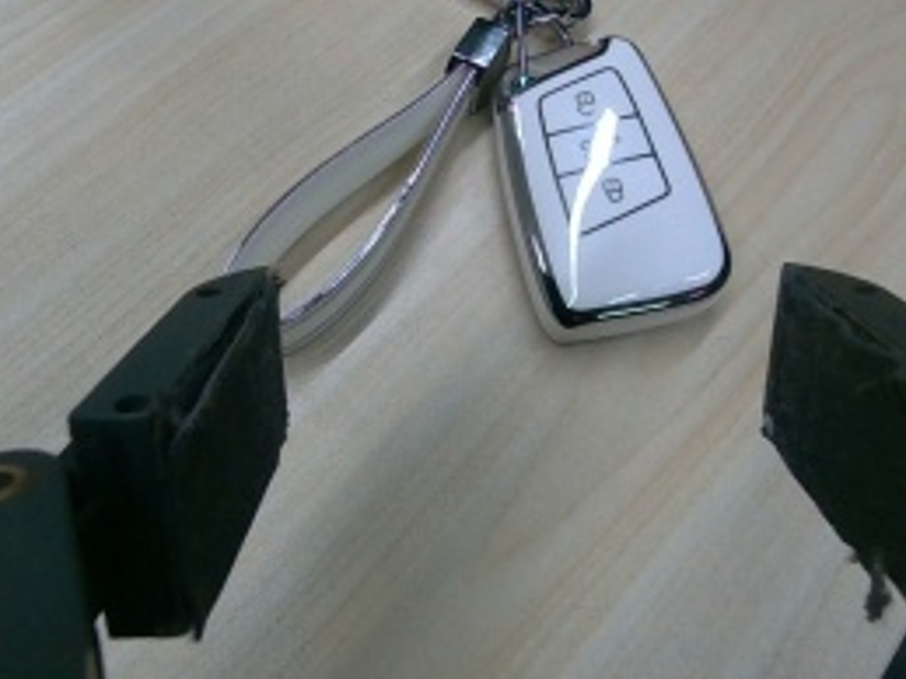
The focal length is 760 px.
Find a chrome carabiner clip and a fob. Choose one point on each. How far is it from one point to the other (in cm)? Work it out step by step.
Chrome carabiner clip: pixel (557, 1), depth ≈ 19.1 cm
Fob: pixel (624, 257), depth ≈ 15.2 cm
Gap across the image ≈ 6.5 cm
Depth gap = 19.1 − 15.2 = 3.9 cm
Distance = √(gap across the image² + depth gap²) = √(6.5² + 3.9²) = 7.6 cm
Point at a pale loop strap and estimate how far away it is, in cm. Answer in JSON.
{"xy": [425, 120], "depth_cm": 16.8}
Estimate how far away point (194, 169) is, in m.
0.167
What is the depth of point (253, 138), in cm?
17.2
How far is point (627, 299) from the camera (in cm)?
15.0
